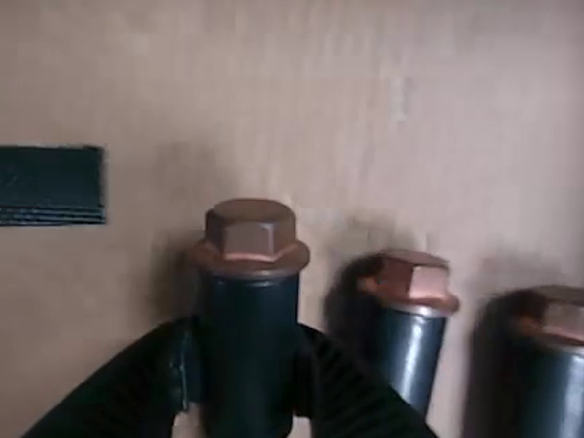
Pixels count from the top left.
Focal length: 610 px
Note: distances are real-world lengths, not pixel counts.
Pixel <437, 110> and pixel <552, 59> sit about 25 mm from each other.
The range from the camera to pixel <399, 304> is 120 mm.
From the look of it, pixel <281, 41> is 132 mm from the camera.
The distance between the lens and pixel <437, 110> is 132 mm.
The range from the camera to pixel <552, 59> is 131 mm.
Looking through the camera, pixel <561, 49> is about 131 mm away.
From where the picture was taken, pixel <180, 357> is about 114 mm away.
